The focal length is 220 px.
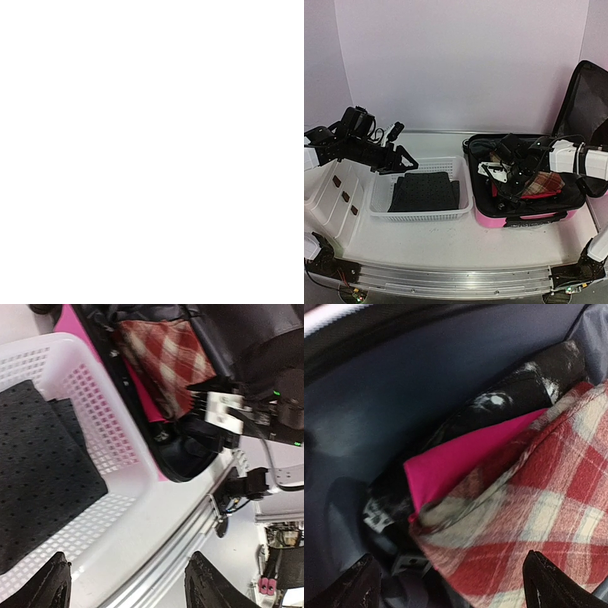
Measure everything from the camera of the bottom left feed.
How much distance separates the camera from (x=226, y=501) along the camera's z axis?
2.038 feet

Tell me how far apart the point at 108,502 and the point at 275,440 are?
0.846 ft

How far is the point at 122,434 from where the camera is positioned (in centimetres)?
30.5

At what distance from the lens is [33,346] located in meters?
0.21

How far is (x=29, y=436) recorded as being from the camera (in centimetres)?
25.5

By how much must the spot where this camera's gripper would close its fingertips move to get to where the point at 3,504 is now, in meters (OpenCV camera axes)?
(-0.170, 0.011, 0.125)

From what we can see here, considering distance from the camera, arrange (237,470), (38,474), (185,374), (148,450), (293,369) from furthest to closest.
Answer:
(237,470) → (185,374) → (148,450) → (38,474) → (293,369)

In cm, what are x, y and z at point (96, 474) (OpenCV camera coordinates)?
(-8.1, 2.7, 30.7)

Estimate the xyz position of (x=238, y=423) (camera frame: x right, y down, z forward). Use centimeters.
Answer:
(12.3, -4.5, 28.8)

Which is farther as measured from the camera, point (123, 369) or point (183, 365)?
point (183, 365)

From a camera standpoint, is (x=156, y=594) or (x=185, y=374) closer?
(x=156, y=594)

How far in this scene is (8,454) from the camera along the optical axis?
9.10 inches

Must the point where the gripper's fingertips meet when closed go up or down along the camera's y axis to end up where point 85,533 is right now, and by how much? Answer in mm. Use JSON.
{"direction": "down", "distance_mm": 47}

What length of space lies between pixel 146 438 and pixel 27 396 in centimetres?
17.6

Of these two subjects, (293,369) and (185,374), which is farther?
(185,374)

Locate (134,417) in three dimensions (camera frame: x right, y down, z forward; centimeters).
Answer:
(-2.5, -5.4, 29.7)

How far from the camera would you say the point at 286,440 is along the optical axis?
0.882ft

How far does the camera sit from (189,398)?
44.2cm

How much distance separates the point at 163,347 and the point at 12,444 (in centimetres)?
35.4

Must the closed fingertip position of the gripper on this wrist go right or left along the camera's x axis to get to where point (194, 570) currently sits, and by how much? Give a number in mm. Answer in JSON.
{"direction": "right", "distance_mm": 30}

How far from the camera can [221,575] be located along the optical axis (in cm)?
7.3

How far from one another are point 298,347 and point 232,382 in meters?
0.36

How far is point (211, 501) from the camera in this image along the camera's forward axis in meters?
0.58

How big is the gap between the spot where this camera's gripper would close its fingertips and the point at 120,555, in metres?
0.30

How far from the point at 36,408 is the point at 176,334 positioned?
0.37 meters

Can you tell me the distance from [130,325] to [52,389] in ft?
0.60

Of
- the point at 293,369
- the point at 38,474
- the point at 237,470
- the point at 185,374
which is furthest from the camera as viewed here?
the point at 237,470
